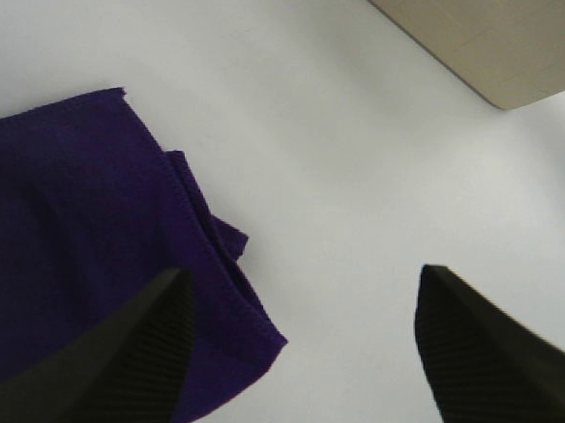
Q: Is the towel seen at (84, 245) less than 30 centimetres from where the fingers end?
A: yes
